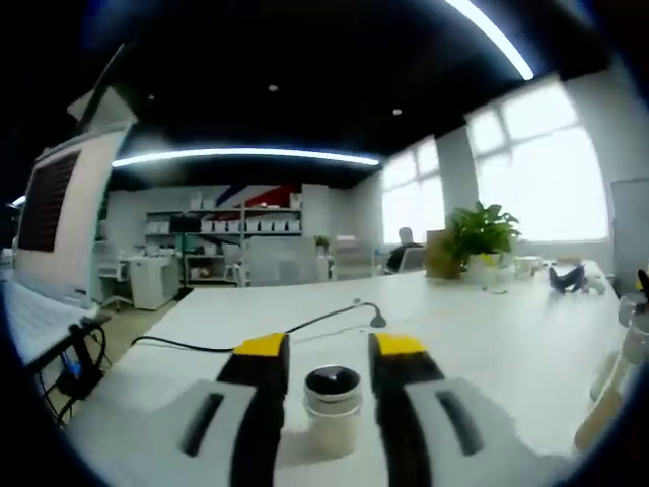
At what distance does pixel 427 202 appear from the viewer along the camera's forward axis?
10.502 feet

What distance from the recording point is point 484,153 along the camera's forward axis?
6.719 feet

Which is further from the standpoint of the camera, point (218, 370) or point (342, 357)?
point (342, 357)

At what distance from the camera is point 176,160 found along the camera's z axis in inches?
143.21

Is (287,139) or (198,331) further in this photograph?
(287,139)

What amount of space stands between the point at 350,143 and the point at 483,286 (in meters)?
3.733

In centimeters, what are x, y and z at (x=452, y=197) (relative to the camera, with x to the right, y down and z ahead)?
(177.7, -62.7, 266.9)

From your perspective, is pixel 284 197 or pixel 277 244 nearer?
pixel 277 244

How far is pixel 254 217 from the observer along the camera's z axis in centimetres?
492.0

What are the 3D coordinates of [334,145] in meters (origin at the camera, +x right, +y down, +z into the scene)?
(0.074, -1.868, 3.886)

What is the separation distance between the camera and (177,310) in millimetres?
489

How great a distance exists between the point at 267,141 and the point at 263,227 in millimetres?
2098

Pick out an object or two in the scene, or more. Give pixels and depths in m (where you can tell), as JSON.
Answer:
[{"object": "seated person", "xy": [397, 256], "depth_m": 2.550}, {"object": "white table", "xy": [488, 350], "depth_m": 0.255}, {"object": "black cable", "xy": [304, 326]}, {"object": "tall bottle", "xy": [614, 379]}, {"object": "large screen", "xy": [56, 214]}, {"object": "small gooseneck microphone", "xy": [377, 322], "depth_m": 0.454}]

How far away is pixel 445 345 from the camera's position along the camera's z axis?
31.6 centimetres

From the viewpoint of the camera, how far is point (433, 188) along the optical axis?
10.002ft

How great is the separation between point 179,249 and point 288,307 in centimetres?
374.2

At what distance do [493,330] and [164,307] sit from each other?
3.633 meters

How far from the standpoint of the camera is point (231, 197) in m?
4.881
